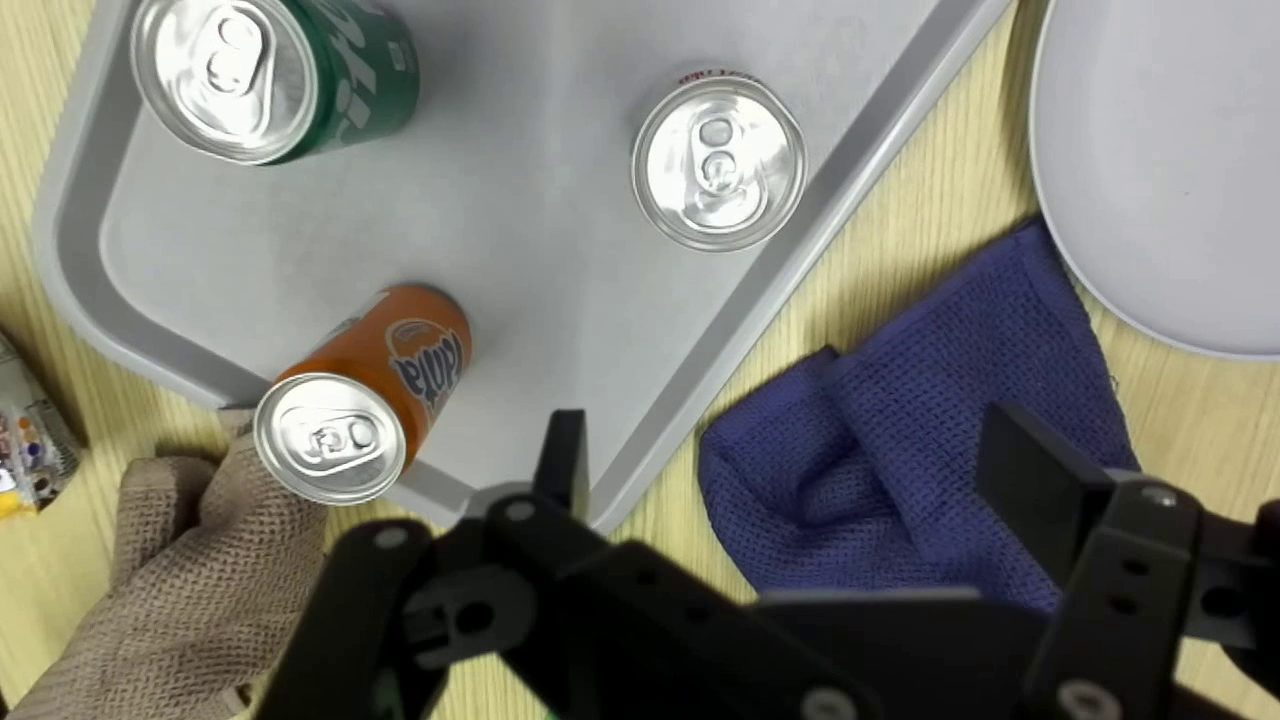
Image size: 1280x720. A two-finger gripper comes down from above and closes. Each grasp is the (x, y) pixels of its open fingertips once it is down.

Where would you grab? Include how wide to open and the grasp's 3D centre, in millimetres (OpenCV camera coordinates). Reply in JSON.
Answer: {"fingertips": [[616, 213], [813, 99]], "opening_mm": 76, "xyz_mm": [22, -66, 250]}

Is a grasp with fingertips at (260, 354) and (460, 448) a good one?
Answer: Yes

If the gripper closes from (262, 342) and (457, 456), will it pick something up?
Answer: Yes

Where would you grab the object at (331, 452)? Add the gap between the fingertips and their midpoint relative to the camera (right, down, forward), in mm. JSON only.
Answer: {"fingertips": [[273, 342], [442, 458]], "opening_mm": 78, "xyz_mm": [-113, 20, 288]}

